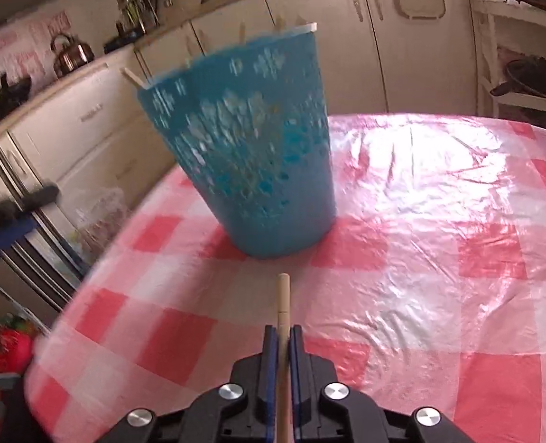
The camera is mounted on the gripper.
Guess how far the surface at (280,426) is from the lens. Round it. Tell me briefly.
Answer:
10 cm, roughly.
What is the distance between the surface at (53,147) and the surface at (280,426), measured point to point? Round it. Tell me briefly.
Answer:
Straight line: 129 cm.
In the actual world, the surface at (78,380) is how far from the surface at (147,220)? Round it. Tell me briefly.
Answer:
Approximately 21 cm.
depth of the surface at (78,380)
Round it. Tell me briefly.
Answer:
19 cm or so.
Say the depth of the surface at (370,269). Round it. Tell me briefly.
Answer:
It's about 20 cm away.
